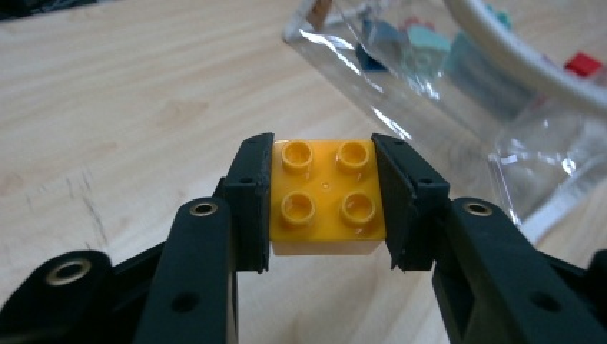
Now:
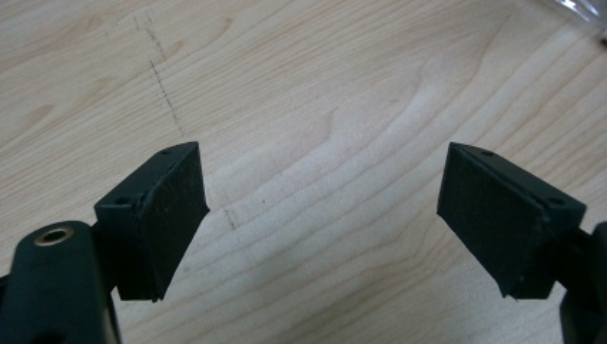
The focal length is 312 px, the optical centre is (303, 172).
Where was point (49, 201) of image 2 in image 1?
out of view
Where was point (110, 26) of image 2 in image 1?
[35, 190]
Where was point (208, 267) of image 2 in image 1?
out of view
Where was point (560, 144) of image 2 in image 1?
out of view
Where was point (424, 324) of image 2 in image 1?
out of view
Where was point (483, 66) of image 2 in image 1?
hidden
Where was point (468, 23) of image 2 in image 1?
hidden
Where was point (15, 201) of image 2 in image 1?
out of view
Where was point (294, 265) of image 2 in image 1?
out of view
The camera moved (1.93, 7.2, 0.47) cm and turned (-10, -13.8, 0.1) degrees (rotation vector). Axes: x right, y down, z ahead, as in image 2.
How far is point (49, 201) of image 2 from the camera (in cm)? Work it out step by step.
Match in image 1: out of view, so can't triangulate
Depth ≈ 14.7 cm
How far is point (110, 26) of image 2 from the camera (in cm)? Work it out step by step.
Match in image 1: (35, 190)
Lens distortion: small
With the camera's turn undone = (35, 190) rotated by (10, 13.8, -0.1) degrees = (144, 137)
Parallax in y = 137 - 26 = 111 px
Pixels from centre = 137 - 172 = -35 px
Depth = (focal length · move down - pixels from centre · move ahead) / parallax = (312 · 7.2 - (-35) · 0.47) / 111 = (2246.4 - (-16.45)) / 111 = 2262.85 / 111 = 20.4 cm
